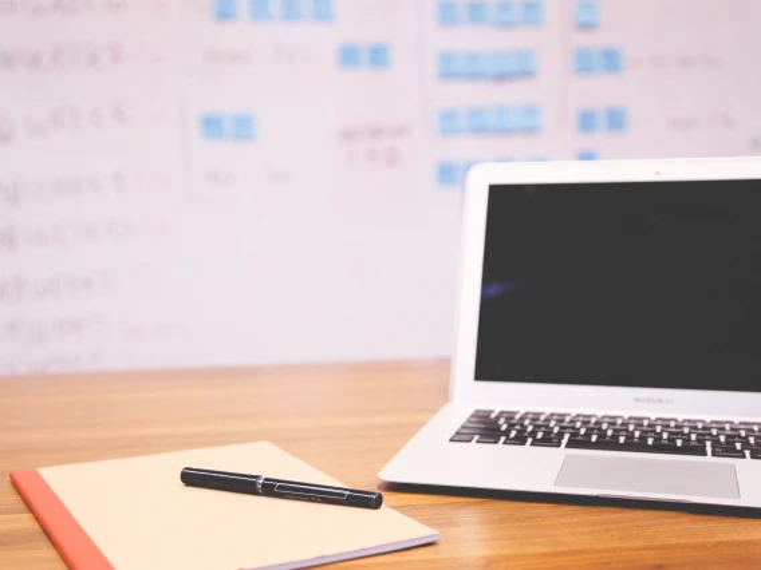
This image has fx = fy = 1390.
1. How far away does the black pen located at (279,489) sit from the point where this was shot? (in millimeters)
879mm
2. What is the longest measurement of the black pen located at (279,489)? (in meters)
0.128m
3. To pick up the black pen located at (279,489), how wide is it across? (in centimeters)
1.0cm
